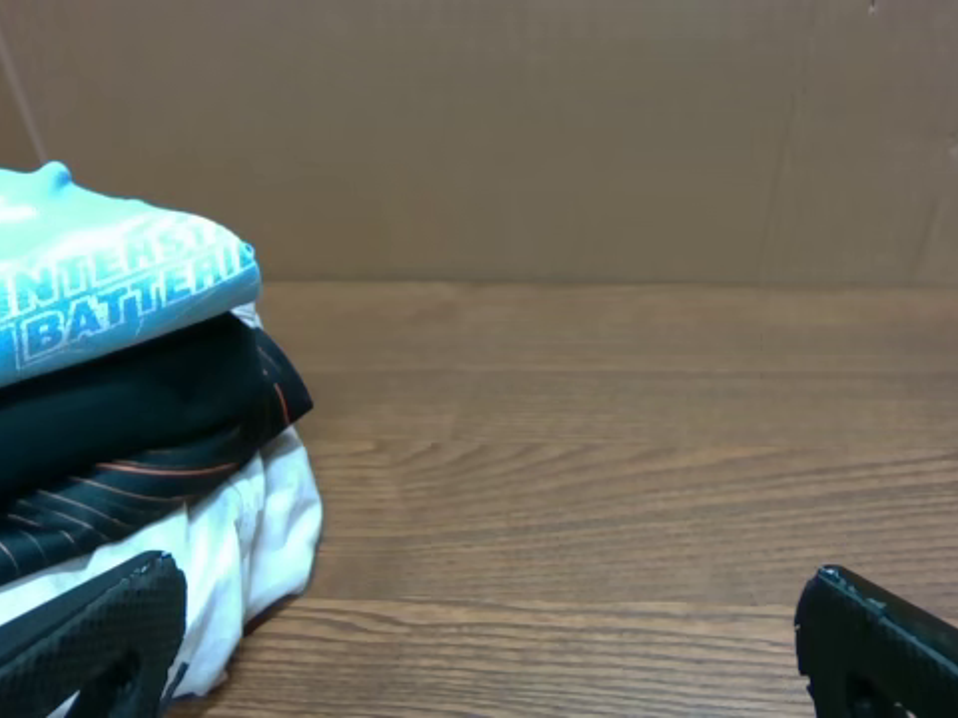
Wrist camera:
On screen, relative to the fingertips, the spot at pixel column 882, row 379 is higher.
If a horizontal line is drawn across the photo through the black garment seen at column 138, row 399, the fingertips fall below it.
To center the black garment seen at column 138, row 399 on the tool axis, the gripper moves 141mm left and 54mm down.
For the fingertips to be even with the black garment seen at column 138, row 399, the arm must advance 151mm.
